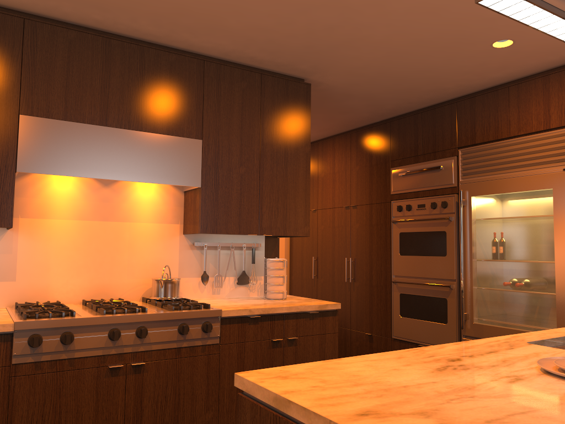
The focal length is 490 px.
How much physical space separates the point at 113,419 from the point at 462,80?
331cm

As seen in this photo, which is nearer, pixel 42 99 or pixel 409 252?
pixel 42 99

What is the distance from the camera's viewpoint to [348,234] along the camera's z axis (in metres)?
5.26

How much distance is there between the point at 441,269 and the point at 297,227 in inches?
55.8

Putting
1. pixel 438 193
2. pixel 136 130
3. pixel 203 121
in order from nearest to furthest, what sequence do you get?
pixel 136 130 → pixel 203 121 → pixel 438 193

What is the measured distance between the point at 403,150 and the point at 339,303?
1945mm

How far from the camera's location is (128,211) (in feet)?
10.7

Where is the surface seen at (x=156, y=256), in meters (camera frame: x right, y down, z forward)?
(-0.86, 0.30, 3.36)

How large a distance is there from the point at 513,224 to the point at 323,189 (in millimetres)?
2398

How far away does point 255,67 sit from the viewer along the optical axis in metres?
3.56

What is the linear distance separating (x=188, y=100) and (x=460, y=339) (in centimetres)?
286

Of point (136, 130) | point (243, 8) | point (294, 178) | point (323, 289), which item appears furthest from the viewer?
point (323, 289)

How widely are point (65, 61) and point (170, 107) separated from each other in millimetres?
653

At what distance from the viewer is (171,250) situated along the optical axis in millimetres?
3418

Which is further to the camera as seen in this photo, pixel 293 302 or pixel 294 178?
pixel 294 178

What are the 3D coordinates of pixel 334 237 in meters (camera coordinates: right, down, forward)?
(0.58, 0.28, 5.46)

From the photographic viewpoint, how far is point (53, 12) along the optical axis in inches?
109

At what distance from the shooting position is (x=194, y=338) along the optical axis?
109 inches

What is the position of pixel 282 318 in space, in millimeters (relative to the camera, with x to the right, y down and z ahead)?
(2, 679, 3113)

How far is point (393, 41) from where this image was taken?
3.08 m

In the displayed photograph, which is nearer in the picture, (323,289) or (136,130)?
(136,130)

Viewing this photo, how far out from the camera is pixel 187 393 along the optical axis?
275cm

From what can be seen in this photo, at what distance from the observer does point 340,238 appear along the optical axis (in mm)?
5369
